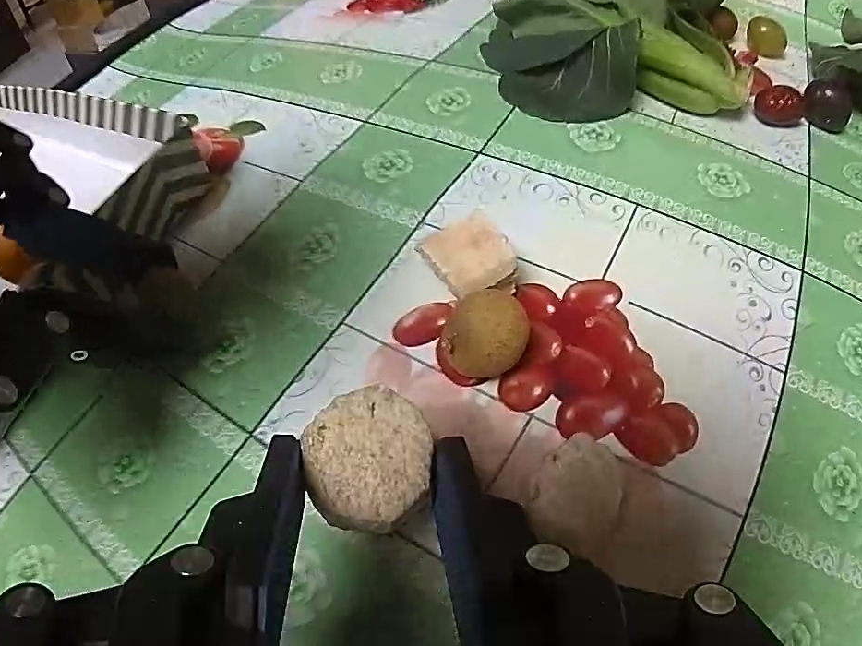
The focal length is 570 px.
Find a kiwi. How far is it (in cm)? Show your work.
Pixel: (484, 335)
Edge pixels: (466, 375), (507, 293)
Apparent size = √((507 - 466)² + (375 - 293)²) = 92 px
Physical size ≈ 2.5 cm
Depth = focal length × physical size / apparent size = 570 × 2.5 / 92 = 15.5 cm
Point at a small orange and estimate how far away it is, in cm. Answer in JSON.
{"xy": [13, 265], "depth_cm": 19.9}
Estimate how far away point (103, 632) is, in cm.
6.2
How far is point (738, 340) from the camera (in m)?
0.148
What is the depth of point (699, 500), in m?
0.124
